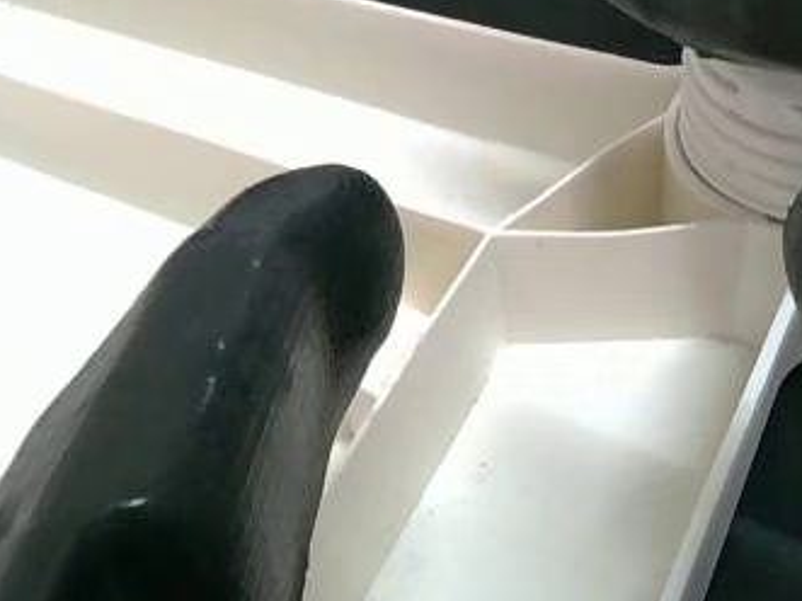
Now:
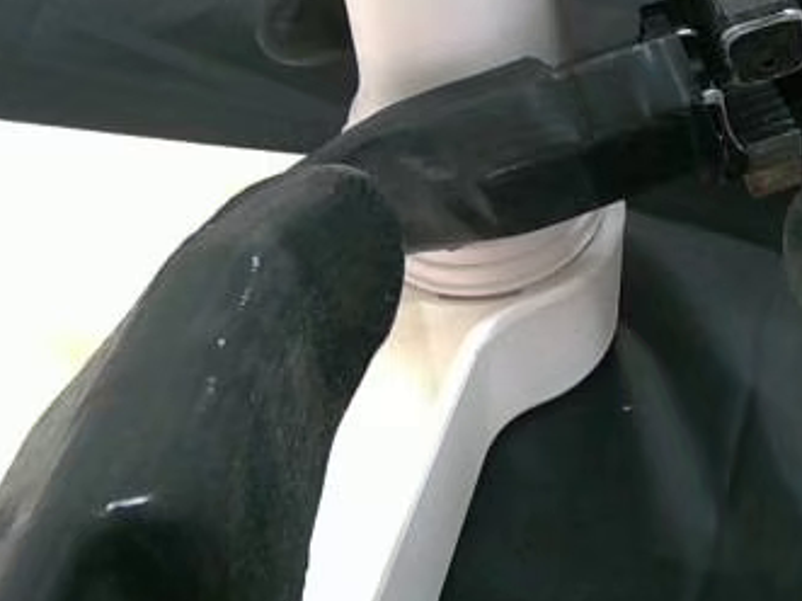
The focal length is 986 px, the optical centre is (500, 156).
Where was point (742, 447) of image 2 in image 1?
out of view
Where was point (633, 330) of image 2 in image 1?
out of view
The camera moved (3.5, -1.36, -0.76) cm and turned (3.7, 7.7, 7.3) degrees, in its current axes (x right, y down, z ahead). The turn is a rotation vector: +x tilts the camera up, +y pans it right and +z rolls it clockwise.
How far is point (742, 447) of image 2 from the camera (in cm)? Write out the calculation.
Same point in image 1: out of view, so can't triangulate
Depth ≈ 20.3 cm
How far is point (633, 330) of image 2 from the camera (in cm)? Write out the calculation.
Same point in image 1: out of view, so can't triangulate
Depth ≈ 22.5 cm
